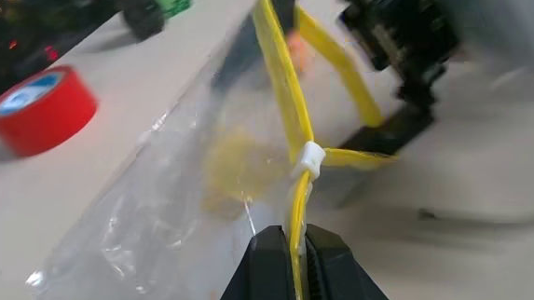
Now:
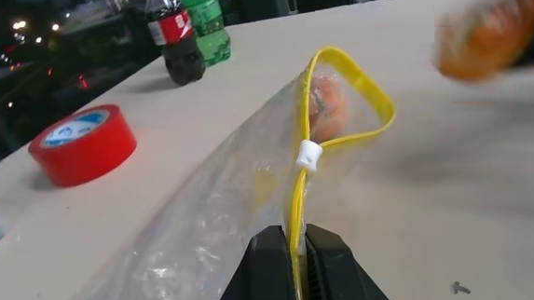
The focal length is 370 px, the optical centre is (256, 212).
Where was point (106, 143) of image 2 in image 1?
[62, 106]
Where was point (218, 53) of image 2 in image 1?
[178, 2]
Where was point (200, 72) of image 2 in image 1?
[160, 23]
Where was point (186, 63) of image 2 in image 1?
[143, 16]
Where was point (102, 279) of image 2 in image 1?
[62, 247]
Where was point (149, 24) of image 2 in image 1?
out of view
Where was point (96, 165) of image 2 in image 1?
[54, 131]
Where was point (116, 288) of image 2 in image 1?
[76, 255]
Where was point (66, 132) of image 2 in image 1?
[18, 100]
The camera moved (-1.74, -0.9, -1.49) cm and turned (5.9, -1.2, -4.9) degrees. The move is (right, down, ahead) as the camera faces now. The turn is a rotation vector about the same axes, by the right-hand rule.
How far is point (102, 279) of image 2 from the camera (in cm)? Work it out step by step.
In image 1: (62, 247)
Lens distortion: small
Corrected for the turn = (62, 247) rotated by (-5.9, 1.2, 4.9) degrees = (65, 269)
Shift in x = 65 - 102 = -37 px
Pixels from centre = 65 - 256 = -191 px
Depth = (focal length × move right - pixels from centre × move ahead) / shift = (370 × (-1.74) - (-191) × (-1.49)) / (-37) = (-643.8 - 284.59) / (-37) = -928.39 / (-37) = 25.1 cm
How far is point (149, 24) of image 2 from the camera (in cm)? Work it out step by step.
In image 1: out of view, so can't triangulate
Depth by eye ≈ 49.1 cm
